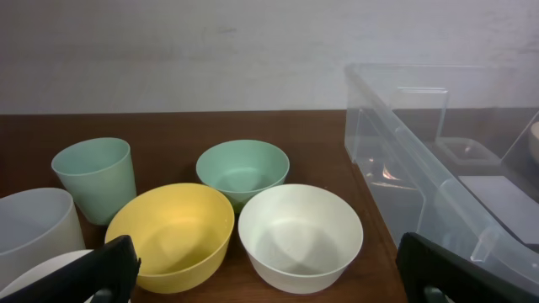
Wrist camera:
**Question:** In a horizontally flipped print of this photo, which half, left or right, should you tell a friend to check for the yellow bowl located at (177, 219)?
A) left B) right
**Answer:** B

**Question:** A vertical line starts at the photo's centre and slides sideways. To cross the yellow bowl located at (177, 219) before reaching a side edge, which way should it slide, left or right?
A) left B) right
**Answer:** A

